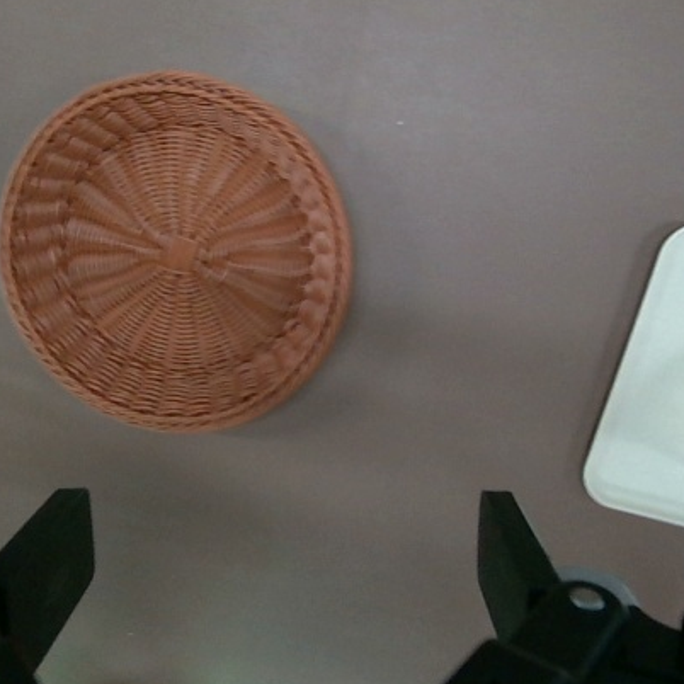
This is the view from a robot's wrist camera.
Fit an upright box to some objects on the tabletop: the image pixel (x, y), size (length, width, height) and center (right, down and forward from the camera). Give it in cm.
1. brown wicker basket: [176, 250], [28.3, 28.1, 5.8], [-13.6, -7.2, 55.5] cm

